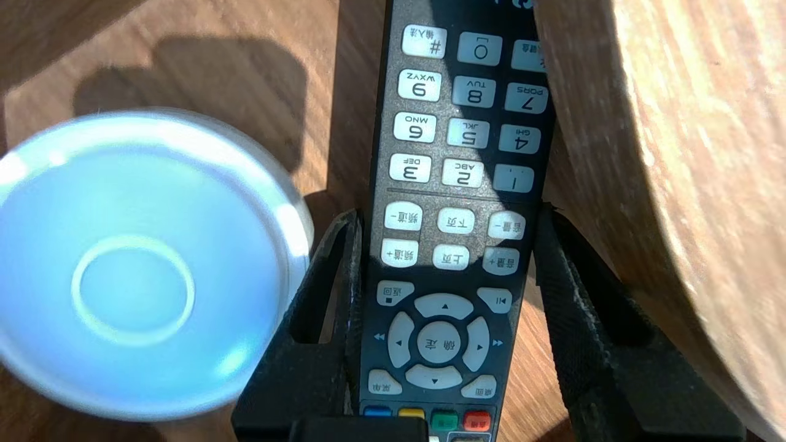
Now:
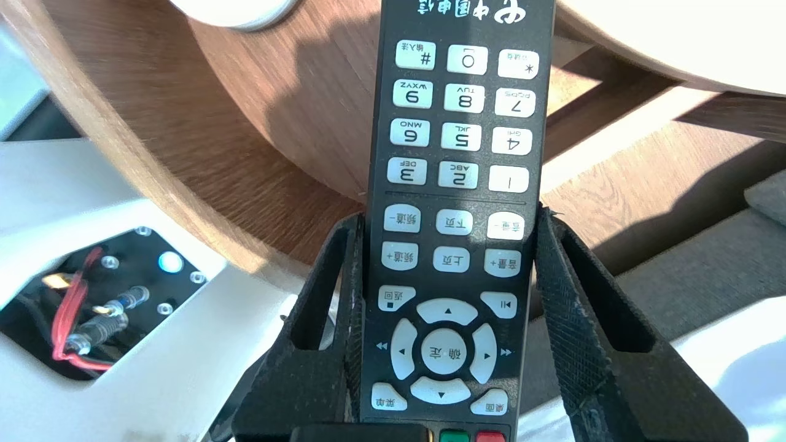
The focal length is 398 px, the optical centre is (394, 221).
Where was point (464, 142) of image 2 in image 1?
moved
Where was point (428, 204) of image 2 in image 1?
moved
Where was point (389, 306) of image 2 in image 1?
moved
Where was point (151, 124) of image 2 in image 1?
out of view
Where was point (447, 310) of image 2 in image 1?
moved
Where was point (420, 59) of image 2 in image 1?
moved
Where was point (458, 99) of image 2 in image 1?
moved
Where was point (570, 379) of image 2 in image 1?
on the gripper
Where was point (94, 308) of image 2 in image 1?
out of view
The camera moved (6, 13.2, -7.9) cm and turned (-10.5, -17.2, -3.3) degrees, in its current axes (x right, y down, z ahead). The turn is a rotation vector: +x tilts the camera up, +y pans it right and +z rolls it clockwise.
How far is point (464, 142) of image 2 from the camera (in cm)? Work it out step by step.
Match in image 1: it moved, so can't triangulate
Depth by eye ≈ 10.9 cm
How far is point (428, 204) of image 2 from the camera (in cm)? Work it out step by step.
Match in image 1: it moved, so can't triangulate
Depth by eye ≈ 11.1 cm
